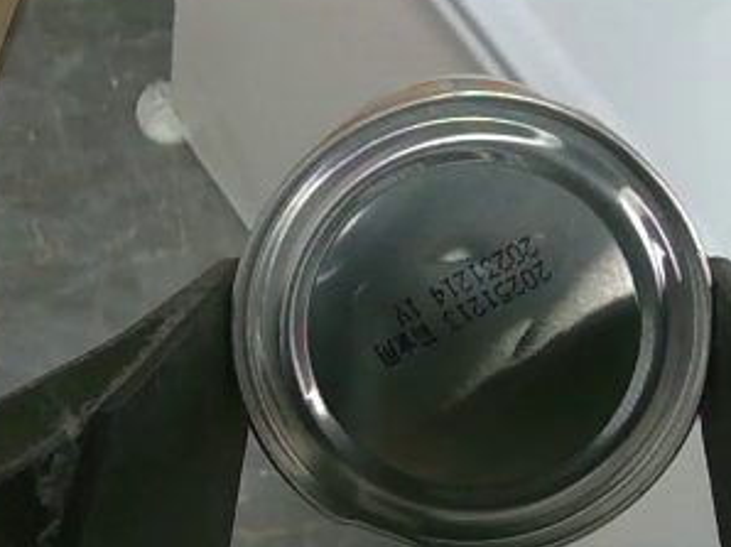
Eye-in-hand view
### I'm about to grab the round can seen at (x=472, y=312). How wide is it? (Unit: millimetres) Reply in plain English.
Close to 64 millimetres.

